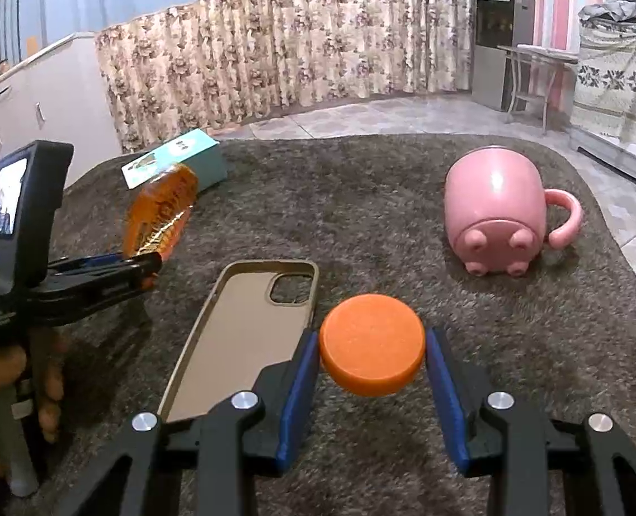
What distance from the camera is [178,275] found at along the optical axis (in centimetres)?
26.6

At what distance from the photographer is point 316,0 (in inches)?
73.05

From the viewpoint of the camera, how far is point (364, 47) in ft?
7.109

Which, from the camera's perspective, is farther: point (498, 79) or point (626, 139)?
point (498, 79)

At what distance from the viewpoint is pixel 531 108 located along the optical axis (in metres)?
1.979

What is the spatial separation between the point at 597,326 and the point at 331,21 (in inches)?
97.69

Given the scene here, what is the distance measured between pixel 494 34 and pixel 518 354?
2.742m

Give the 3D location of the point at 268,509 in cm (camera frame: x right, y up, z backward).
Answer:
(-2.7, -11.4, -12.5)

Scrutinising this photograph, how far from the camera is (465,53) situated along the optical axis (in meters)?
2.267

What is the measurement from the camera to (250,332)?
21.1cm

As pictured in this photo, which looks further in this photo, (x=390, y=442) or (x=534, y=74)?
(x=534, y=74)

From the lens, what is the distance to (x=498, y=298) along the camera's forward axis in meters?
0.196

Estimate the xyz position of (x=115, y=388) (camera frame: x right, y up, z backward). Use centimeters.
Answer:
(-13.4, -8.4, -18.4)

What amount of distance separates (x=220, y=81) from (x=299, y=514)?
2362 mm

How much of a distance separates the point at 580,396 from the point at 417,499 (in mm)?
102

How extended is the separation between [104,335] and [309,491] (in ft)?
0.614

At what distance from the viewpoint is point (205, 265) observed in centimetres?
27.1

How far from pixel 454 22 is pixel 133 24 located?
92.47 inches

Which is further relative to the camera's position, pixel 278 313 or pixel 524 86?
pixel 524 86

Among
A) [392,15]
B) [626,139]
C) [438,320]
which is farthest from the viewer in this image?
[392,15]

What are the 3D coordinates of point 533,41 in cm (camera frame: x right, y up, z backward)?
(157.4, 166.7, -184.5)

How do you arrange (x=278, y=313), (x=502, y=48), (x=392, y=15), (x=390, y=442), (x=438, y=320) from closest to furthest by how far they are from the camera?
(x=390, y=442), (x=438, y=320), (x=278, y=313), (x=502, y=48), (x=392, y=15)

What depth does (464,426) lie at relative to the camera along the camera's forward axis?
0.218 ft
